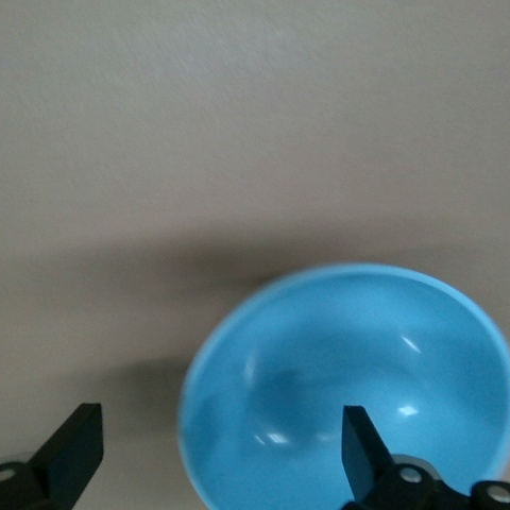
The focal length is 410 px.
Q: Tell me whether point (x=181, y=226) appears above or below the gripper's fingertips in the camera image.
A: above
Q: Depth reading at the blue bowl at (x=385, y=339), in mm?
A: 195
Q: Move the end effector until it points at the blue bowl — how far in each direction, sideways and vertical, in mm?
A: right by 75 and up by 22
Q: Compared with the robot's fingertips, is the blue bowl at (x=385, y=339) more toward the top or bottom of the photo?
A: top
